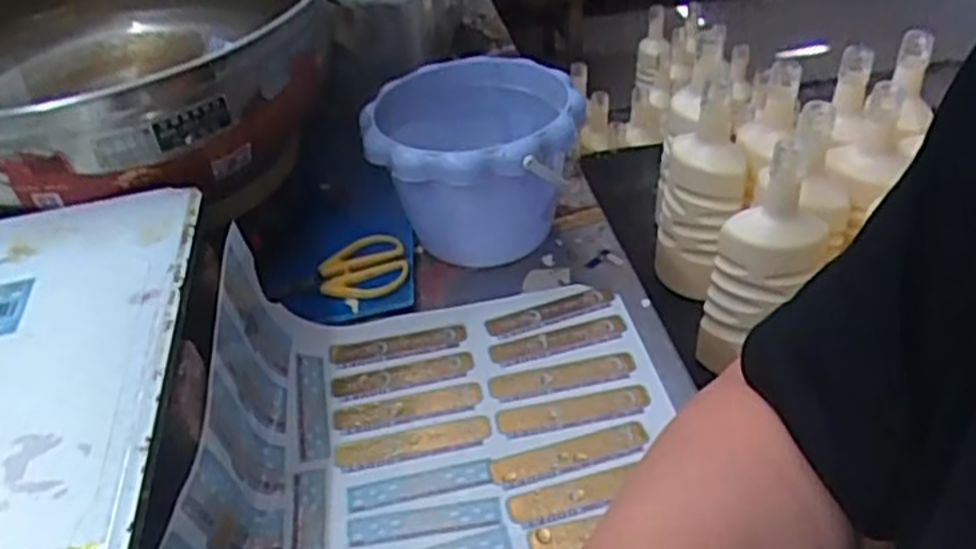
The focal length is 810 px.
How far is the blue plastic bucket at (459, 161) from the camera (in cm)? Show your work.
Endpoints: (359, 118), (584, 118)
Actual size ≈ 17.1 cm
Size in the image = 584 - 359 = 225 px
Distance = focal length * actual size / size in the image = 810 * 17.1 / 225 = 61.6 cm
